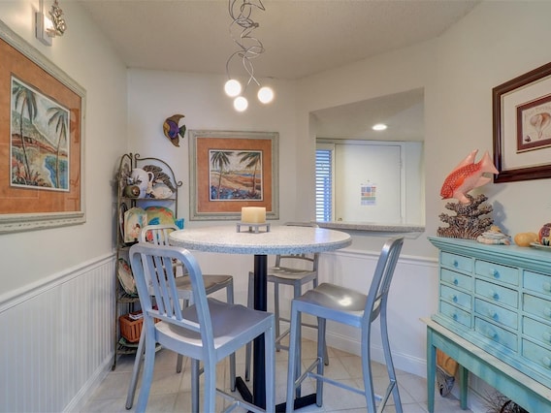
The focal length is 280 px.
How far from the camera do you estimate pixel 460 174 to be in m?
1.59

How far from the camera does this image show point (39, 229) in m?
1.31

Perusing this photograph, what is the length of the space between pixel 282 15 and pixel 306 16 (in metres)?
0.15

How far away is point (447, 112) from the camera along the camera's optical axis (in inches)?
76.8

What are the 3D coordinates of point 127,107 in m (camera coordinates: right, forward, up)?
(-1.34, 2.49, 0.90)

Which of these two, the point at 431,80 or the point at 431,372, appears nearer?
the point at 431,372

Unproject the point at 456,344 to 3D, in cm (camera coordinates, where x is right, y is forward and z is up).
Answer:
(93, 144, -71)

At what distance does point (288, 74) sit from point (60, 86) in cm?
183

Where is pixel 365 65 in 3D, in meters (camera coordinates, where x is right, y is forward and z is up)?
(0.75, 2.35, 1.19)

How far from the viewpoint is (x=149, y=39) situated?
2.06 metres

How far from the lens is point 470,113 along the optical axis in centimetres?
178

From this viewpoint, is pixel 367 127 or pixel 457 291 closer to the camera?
pixel 457 291

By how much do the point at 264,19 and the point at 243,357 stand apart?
8.31 feet

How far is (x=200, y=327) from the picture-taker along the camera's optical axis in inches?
37.4

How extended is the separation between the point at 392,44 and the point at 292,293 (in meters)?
2.28

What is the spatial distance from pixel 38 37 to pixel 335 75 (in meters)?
2.09

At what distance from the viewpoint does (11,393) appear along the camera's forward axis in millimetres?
1115

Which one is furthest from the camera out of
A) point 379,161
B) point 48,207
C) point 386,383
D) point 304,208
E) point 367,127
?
point 379,161

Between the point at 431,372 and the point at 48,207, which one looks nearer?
the point at 48,207

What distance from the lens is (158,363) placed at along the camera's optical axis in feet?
7.05

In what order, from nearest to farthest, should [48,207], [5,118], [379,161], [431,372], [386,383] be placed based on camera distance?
[5,118], [48,207], [431,372], [386,383], [379,161]

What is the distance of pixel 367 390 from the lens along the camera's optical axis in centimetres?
120

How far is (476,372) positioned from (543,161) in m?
1.06
